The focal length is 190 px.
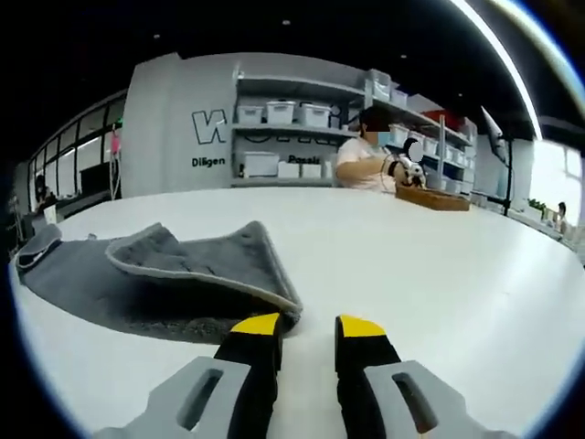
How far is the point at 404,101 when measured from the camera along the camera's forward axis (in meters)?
2.044

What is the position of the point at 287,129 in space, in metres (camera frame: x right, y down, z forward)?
(-0.164, -1.002, 1.780)

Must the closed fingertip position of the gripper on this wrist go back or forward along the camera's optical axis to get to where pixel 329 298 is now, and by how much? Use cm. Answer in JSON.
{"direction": "forward", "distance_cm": 3.2}

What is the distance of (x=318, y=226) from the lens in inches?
13.87

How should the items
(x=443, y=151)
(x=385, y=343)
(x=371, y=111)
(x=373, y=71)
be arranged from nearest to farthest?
(x=385, y=343) → (x=371, y=111) → (x=373, y=71) → (x=443, y=151)

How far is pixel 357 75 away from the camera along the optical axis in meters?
2.260

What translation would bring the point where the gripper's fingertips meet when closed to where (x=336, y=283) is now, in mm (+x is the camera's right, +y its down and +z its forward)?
(21, -1, 55)

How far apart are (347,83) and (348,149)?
208.7cm

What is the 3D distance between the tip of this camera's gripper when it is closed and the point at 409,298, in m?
0.094

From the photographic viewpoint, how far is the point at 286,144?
240.1 centimetres

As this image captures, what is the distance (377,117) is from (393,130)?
4.881 feet

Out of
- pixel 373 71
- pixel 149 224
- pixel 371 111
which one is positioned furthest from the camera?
pixel 373 71

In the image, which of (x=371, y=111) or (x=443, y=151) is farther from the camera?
(x=443, y=151)

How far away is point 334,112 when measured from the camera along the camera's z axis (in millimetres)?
2427

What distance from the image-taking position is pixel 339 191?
0.845 metres

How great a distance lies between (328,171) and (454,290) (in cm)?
228.0

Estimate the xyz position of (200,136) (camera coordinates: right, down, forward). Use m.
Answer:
(-1.333, -1.182, 2.043)

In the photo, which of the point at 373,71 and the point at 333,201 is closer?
the point at 333,201

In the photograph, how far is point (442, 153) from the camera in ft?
7.805

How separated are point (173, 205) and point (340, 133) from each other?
189.6 cm

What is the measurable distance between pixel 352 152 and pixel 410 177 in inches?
16.48

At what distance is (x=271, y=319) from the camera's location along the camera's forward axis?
0.315 feet

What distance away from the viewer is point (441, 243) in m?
0.288

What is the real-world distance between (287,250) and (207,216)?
0.785 feet

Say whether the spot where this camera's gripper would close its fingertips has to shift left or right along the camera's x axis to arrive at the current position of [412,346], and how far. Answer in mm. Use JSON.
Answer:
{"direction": "right", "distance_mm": 66}

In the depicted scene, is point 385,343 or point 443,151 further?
point 443,151

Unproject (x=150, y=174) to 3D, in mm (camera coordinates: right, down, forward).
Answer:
(-2004, -704, 1866)
